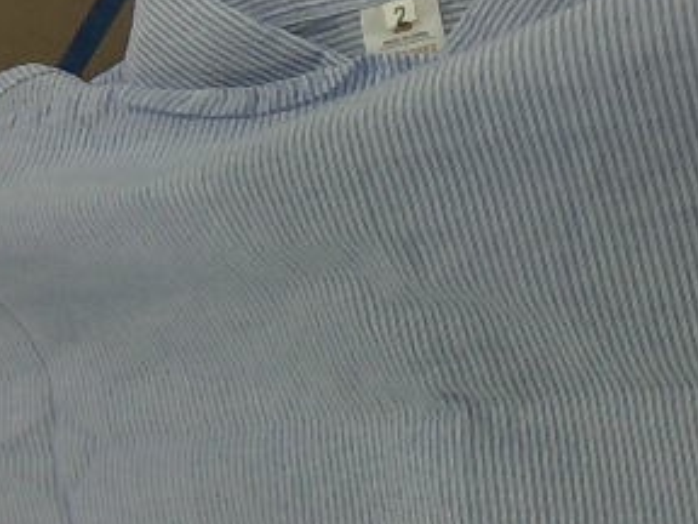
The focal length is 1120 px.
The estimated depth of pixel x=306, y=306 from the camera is 0.328 meters.
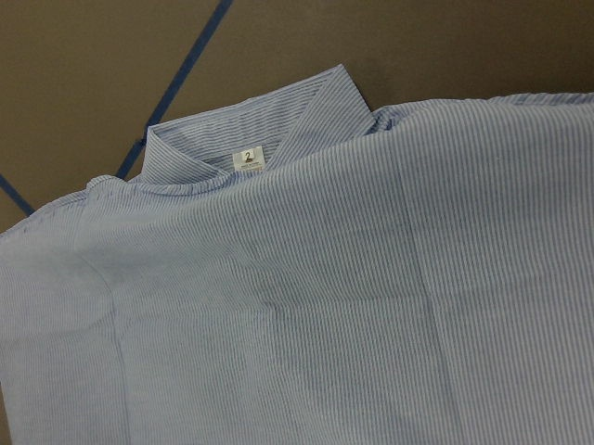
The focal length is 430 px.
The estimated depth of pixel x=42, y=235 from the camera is 0.394 meters.
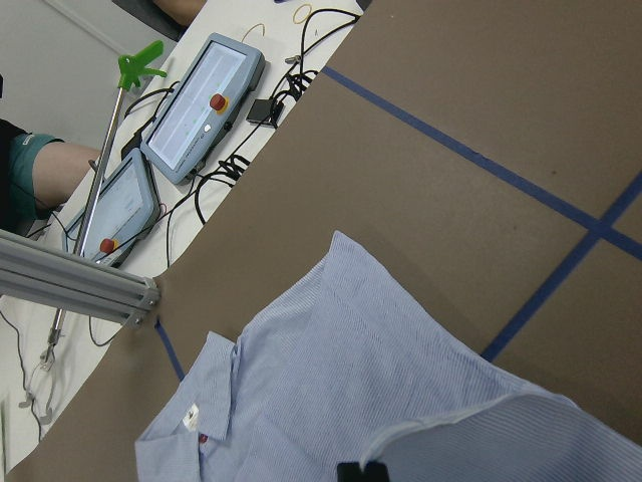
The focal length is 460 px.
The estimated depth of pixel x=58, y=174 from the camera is 1.243 meters.
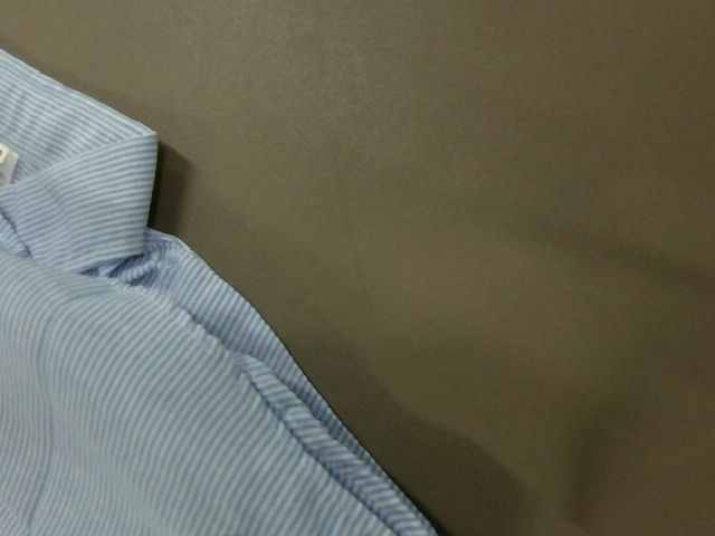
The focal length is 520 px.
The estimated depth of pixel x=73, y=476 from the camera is 0.177 meters.
